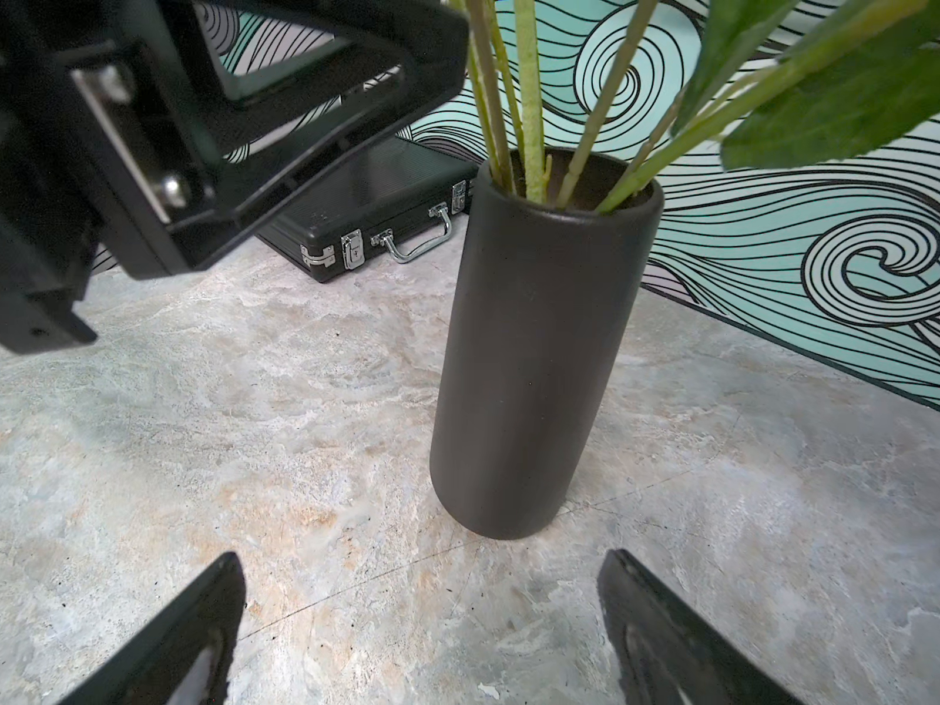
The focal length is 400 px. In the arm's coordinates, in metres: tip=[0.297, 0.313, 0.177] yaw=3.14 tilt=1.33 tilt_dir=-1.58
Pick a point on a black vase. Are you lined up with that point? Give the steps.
Black vase: at (551, 270)
Going straight down, the gripper lands: below the picture
Error right in the picture ≈ 0.051 m
Error up in the picture ≈ 0.095 m
Picture right, in the arm's axes = (cos(yaw), sin(yaw)) = (cos(3.14), sin(3.14)) = (-1.000, 0.002)
Picture up, in the arm's axes = (-sin(yaw), cos(yaw)) = (-0.002, -1.000)
Move = error right × picture right + error up × picture up = 0.051 × (-1.000, 0.002) + 0.095 × (-0.002, -1.000) = (-0.051, -0.095) m
Target = tip + move = (0.297, 0.313) + (-0.051, -0.095) = (0.246, 0.218) m
Distance to move = √((-0.051)² + (-0.095)²) = 0.108 m
Lined up (within 0.02 m)? 0.108 ≥ 0.02, so no
